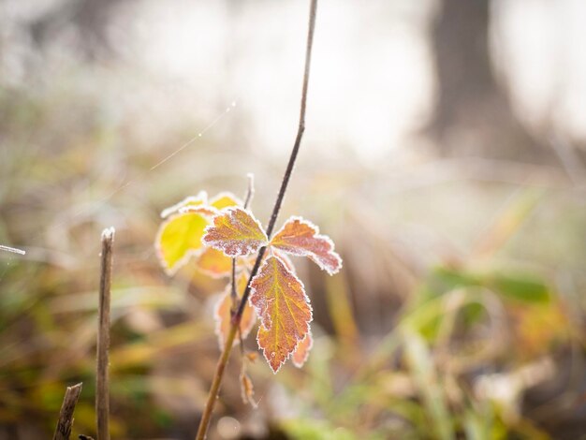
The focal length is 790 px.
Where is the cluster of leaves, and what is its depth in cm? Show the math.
Pixel: (273, 274)
Edge pixels: (178, 203), (311, 334)
Span in the image = √((311 − 178)² + (334 − 203)²) = 187 px
Physical span ≈ 7.8 cm
Depth = focal length × physical span ÷ span in the image = 790 × 7.8 ÷ 187 = 33.0 cm
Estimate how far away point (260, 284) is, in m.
0.321
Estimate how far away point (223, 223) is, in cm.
32.3
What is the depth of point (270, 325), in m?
0.322
